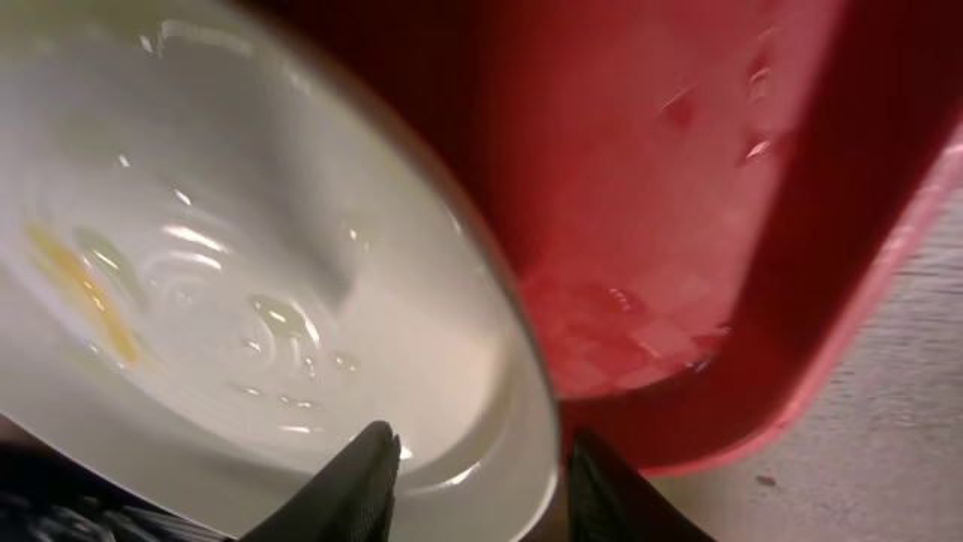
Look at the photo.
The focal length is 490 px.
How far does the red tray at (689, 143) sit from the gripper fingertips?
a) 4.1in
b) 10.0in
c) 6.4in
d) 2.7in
d)
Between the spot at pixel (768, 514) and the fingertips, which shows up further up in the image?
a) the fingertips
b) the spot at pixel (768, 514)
a)
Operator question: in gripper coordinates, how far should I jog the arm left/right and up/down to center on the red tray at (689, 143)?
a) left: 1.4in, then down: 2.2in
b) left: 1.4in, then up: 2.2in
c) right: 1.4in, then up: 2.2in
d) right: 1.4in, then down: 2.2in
c)
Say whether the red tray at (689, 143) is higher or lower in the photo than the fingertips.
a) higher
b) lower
a)
